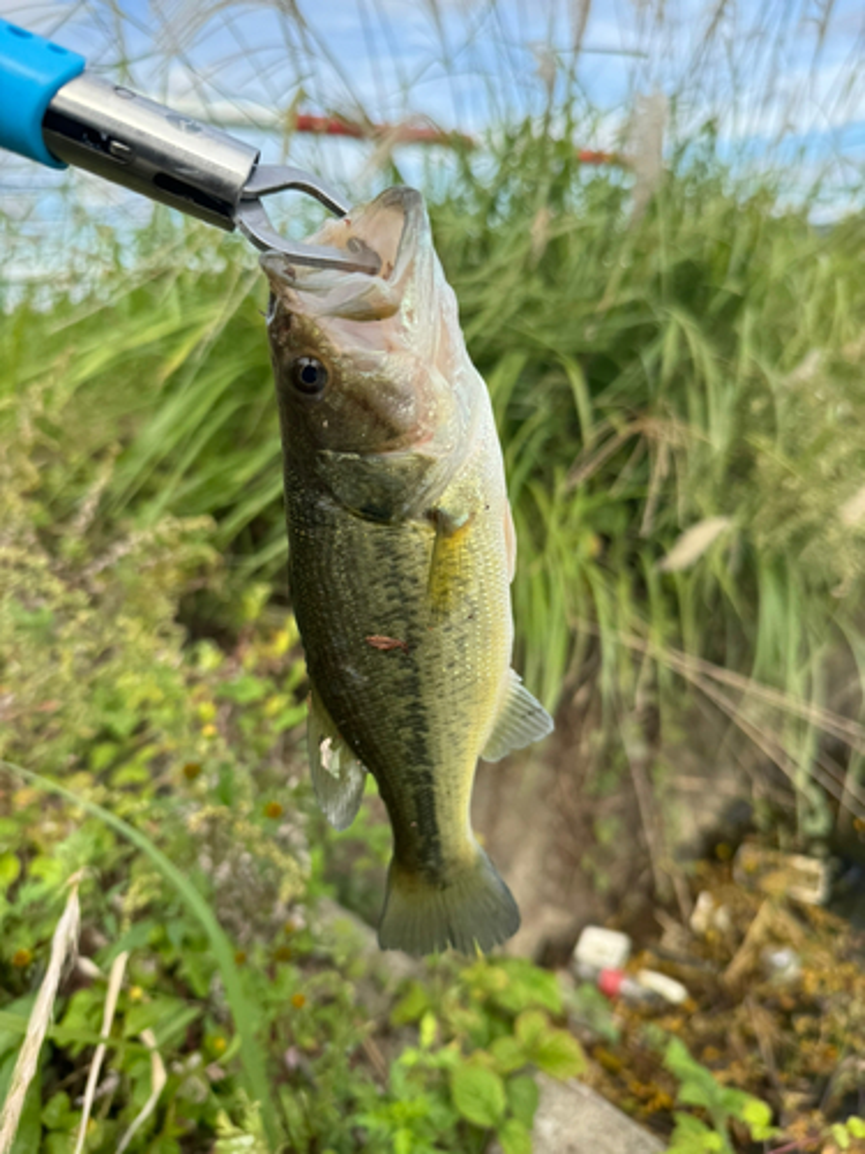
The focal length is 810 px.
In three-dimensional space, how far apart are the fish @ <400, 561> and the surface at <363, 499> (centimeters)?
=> The distance is about 2.6 cm.
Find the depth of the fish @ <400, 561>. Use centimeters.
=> About 29.4 cm from the camera.
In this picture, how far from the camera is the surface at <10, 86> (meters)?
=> 0.234 m or so.
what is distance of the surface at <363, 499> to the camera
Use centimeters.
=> Somewhere near 29.2 cm.
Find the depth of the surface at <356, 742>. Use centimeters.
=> Maybe 30.2 cm.
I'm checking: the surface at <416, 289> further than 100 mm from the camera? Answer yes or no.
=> Yes
